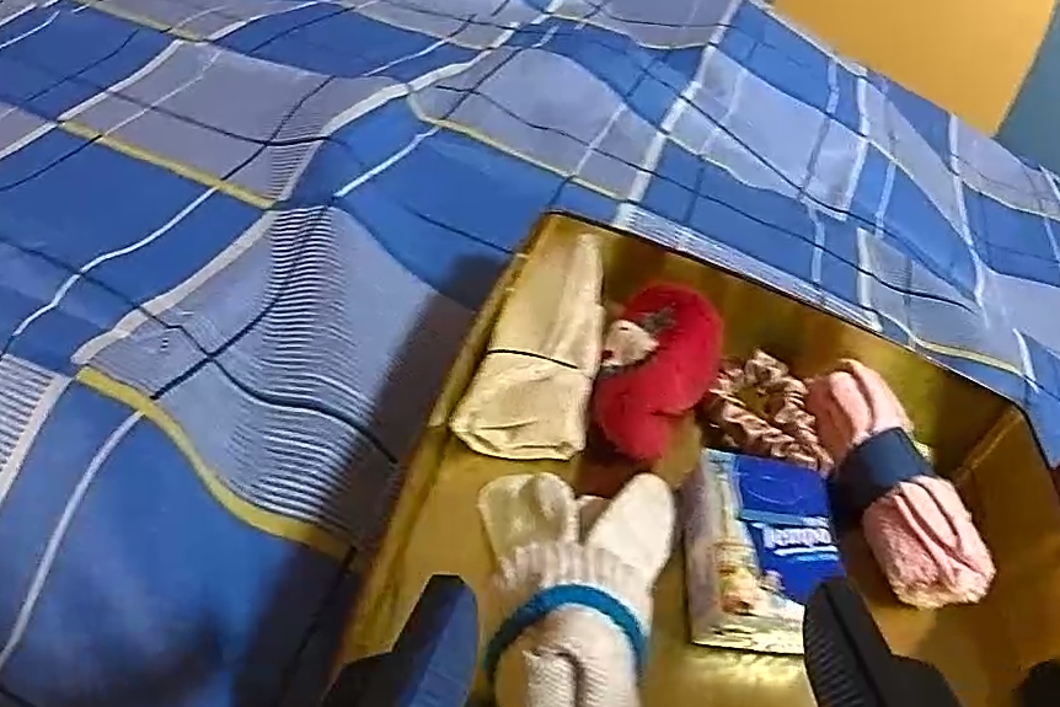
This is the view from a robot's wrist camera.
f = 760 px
gripper opening for the small blue-topped carton at (761, 549) ... 5.6 centimeters
the pink cloth at (925, 542) depth value ... 28.8 centimeters
